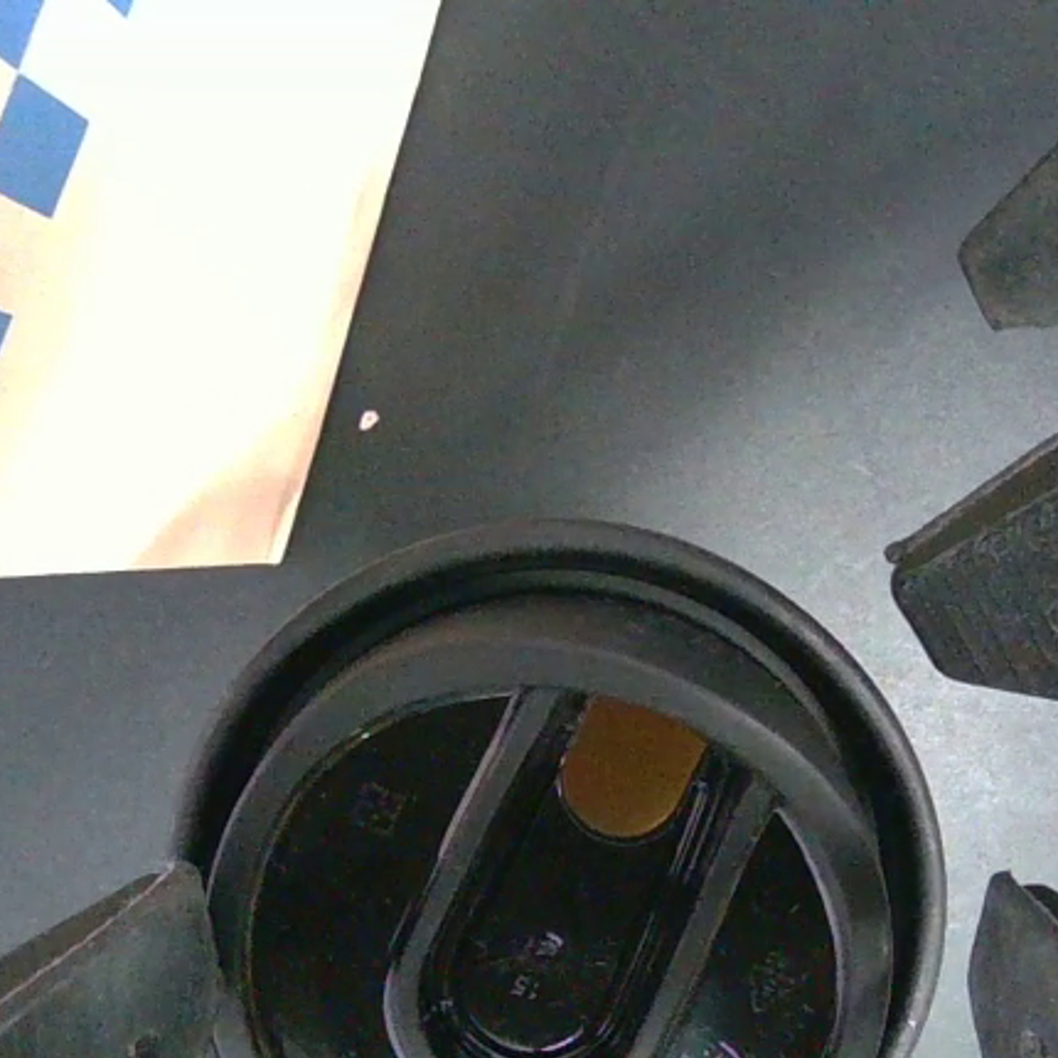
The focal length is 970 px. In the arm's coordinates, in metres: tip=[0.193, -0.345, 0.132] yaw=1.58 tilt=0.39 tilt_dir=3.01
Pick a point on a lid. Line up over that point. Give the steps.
Lid: pixel (552, 911)
Spot straight below the gripper: (596, 909)
Error right in the picture ≈ -0.005 m
Error up in the picture ≈ 0.000 m
Picture right, in the arm's axes = (cos(yaw), sin(yaw)) = (cos(1.58), sin(1.58)) = (-0.009, 1.000)
Picture up, in the arm's axes = (-sin(yaw), cos(yaw)) = (-1.000, -0.009)
Move = error right × picture right + error up × picture up = -0.005 × (-0.009, 1.000) + 0.000 × (-1.000, -0.009) = (0.000, -0.005) m
Goal = tip + move = (0.193, -0.345) + (0.000, -0.005) = (0.193, -0.350) m
Length of the move = √(0.000² + (-0.005)²) = 0.005 m
Lined up to begin with (within 0.02 m)? 0.005 < 0.02, so yes
